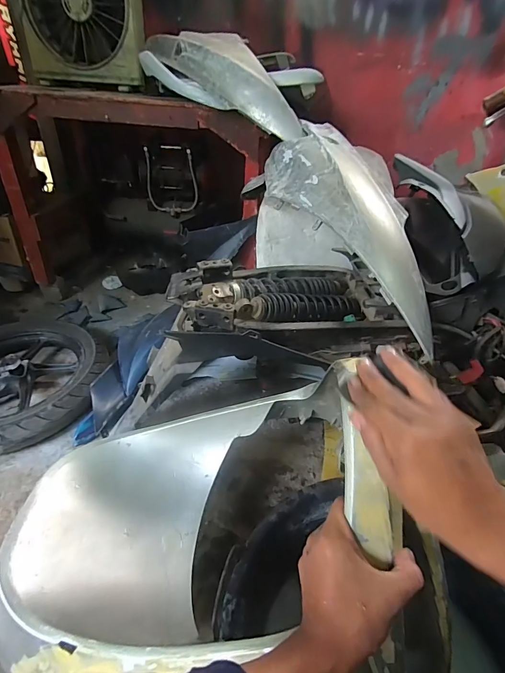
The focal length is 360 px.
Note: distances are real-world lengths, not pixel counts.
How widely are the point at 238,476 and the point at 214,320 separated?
1.369 ft

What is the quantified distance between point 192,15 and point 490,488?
5.422 ft

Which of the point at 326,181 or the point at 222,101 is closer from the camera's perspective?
the point at 326,181

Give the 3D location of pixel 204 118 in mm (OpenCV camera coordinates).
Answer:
(-130, -586, 957)

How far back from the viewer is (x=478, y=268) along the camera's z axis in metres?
0.561

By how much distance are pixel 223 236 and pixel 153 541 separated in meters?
0.874

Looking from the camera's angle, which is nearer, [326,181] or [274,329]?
[274,329]

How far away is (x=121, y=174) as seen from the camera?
4.648ft

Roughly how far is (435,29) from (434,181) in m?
0.960

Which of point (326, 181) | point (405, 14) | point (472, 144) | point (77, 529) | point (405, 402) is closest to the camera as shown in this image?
point (405, 402)

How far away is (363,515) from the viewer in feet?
1.041

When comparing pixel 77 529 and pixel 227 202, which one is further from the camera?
pixel 227 202

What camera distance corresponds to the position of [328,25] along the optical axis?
1249mm

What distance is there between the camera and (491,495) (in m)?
0.248

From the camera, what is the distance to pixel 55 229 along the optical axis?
1471 millimetres

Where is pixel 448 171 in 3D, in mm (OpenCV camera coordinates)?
(806, -680, 1463)

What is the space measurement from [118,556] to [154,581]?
0.069 m

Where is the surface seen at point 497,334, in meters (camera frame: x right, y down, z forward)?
(0.445, -0.004, 0.646)

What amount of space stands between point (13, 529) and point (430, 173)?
0.927 metres

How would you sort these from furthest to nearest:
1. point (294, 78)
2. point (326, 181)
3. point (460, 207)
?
1. point (294, 78)
2. point (326, 181)
3. point (460, 207)

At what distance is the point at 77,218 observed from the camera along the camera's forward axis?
151.1 centimetres

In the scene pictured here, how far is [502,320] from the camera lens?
25.99 inches

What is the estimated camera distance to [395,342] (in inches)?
25.06
